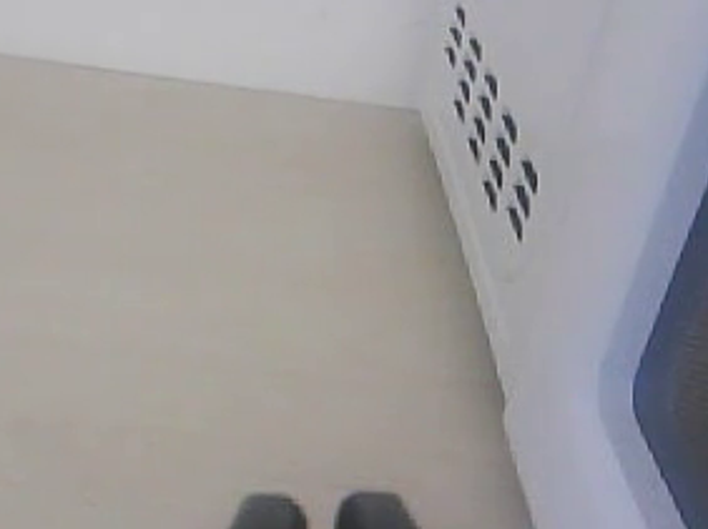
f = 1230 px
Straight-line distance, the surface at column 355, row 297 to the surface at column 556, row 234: eleven centimetres.
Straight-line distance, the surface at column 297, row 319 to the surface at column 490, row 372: eight centimetres.
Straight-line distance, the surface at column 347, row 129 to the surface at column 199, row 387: twenty-three centimetres.
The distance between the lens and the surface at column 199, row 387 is forty-two centimetres.
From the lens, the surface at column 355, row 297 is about forty-nine centimetres away.
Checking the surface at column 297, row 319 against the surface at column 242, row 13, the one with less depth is the surface at column 297, row 319.
